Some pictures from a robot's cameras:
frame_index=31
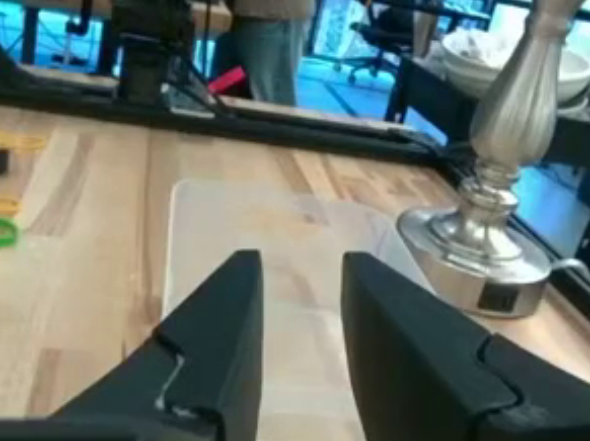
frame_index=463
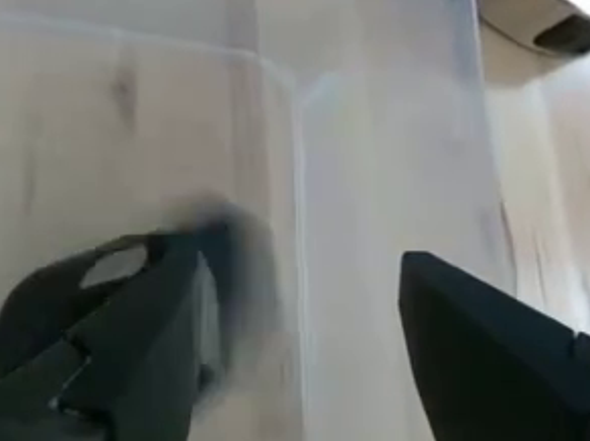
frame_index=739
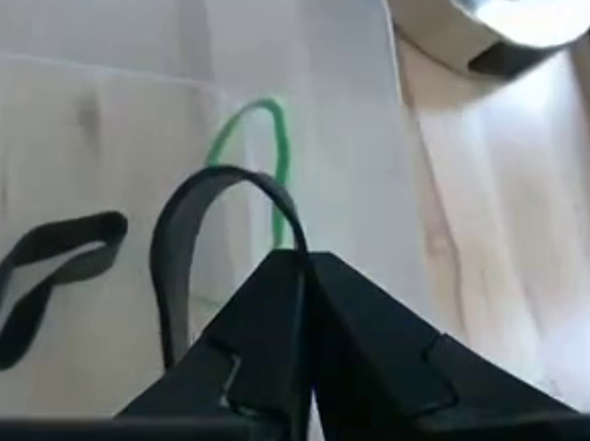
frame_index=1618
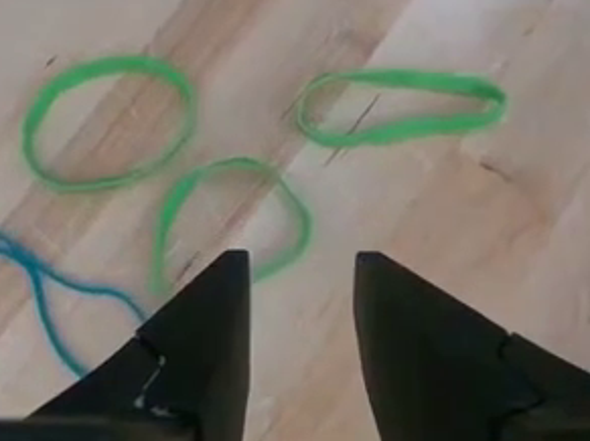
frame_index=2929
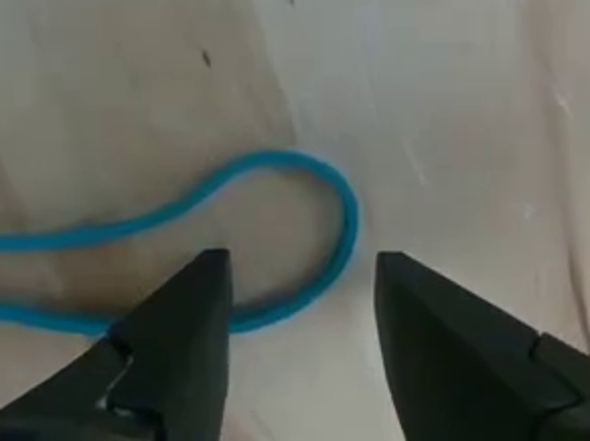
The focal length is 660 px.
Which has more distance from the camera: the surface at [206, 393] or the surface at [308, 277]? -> The surface at [308, 277], by depth.
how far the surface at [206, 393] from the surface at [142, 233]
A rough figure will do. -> Best guess: 1 inch.
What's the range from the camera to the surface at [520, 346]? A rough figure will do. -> Estimated at 3 inches.
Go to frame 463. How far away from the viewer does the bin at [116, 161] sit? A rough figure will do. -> 8 inches, roughly.
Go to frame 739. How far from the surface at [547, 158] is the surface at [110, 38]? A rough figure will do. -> 8 inches or so.
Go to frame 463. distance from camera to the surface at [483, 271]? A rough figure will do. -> That's 10 inches.
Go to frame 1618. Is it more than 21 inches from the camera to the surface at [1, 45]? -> No.
